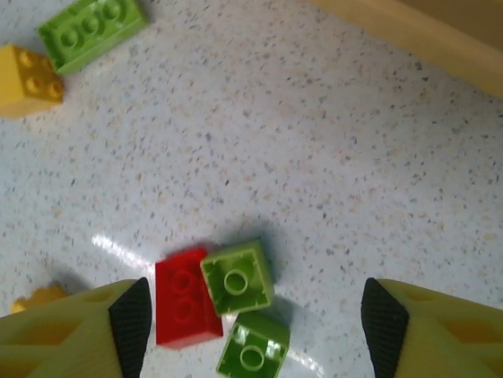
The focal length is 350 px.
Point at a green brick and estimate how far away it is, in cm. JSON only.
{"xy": [107, 16], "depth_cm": 20.9}
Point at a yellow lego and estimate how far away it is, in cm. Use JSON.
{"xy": [13, 82], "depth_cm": 19.8}
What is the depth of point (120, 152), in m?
0.222
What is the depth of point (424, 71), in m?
0.188
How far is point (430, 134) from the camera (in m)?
0.189
